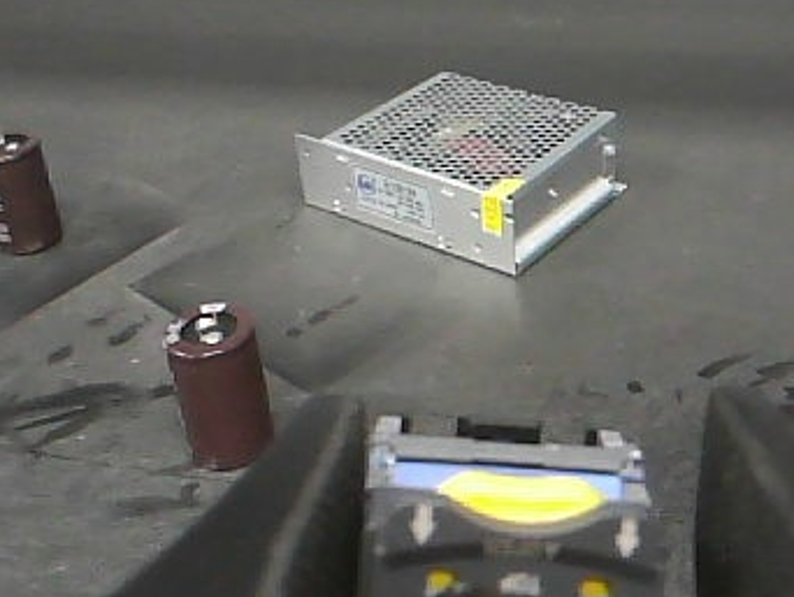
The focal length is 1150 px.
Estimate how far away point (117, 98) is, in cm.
69.8
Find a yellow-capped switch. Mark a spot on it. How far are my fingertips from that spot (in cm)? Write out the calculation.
Where the fingertips would meet: at (533, 478), depth ≈ 12.0 cm
Yellow-capped switch: at (507, 535), depth ≈ 9.9 cm
Ahead = object depth - fingertip depth = 9.9 - 12.0 = -2.1 cm
Right of the fingertips ≈ -0.2 cm
Down from the fingertips ≈ 0.0 cm
Total distance = √(ahead² + right² + down²) = √((-2.1)² + (-0.2)² + 0.0²) = 2.1 cm
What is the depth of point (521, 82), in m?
0.703
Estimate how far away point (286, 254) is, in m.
0.533
